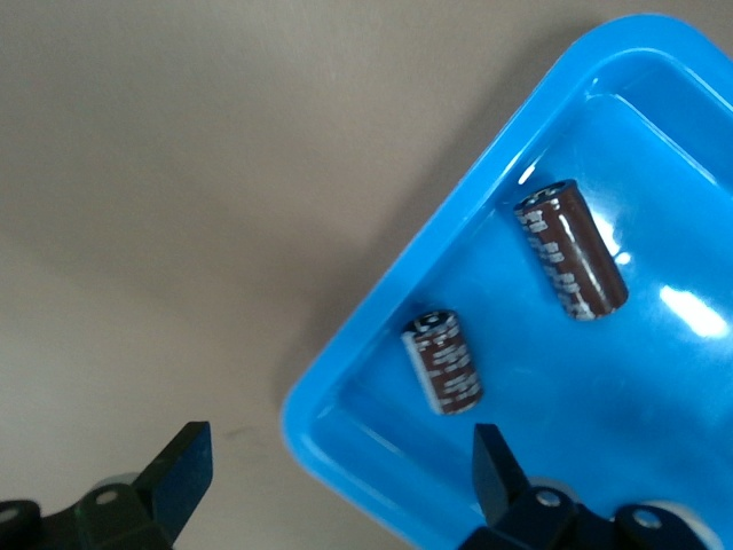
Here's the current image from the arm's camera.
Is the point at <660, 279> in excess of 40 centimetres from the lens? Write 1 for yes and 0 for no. 0
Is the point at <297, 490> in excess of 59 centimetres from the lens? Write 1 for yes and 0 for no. 0
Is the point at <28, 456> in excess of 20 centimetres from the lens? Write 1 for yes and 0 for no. 1
